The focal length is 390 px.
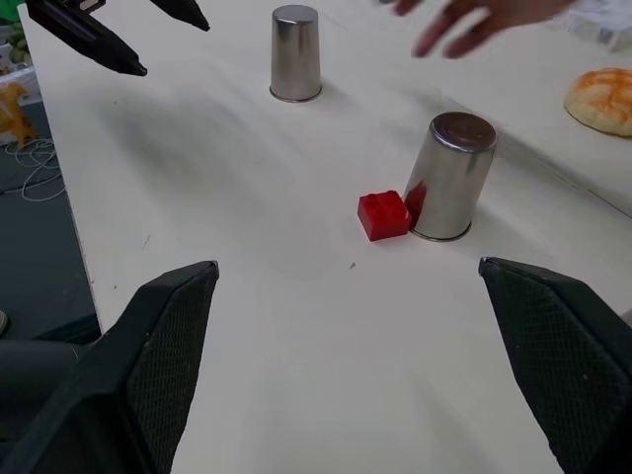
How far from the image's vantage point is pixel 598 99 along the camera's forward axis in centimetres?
40.6

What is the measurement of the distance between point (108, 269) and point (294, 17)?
28.3cm

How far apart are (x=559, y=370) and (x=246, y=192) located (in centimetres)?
28.0

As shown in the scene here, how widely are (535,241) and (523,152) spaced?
0.394ft

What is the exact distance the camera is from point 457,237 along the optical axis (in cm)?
30.1

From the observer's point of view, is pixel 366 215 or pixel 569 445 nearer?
pixel 569 445

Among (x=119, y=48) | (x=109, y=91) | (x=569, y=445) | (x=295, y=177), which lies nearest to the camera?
(x=569, y=445)

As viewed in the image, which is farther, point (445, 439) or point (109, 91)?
point (109, 91)

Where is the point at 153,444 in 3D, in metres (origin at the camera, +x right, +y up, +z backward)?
(-0.026, -0.034, -0.063)

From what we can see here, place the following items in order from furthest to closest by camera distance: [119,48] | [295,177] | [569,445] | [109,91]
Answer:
[109,91] → [295,177] → [119,48] → [569,445]

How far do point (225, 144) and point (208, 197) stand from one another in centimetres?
7.1

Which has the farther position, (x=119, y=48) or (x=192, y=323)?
(x=119, y=48)

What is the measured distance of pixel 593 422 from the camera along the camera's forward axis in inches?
2.45

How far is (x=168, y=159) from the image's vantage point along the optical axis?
349 mm

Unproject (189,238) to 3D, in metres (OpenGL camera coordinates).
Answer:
(-0.091, -0.001, -0.291)

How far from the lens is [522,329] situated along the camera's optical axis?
8.3 cm

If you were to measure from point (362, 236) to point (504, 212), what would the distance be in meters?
0.123

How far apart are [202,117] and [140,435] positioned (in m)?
0.376

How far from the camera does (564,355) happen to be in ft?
0.228

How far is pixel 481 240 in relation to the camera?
0.981ft

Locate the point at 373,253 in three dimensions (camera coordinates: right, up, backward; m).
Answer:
(0.046, -0.012, -0.288)

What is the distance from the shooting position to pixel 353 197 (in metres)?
0.326

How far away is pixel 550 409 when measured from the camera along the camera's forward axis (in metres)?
0.073
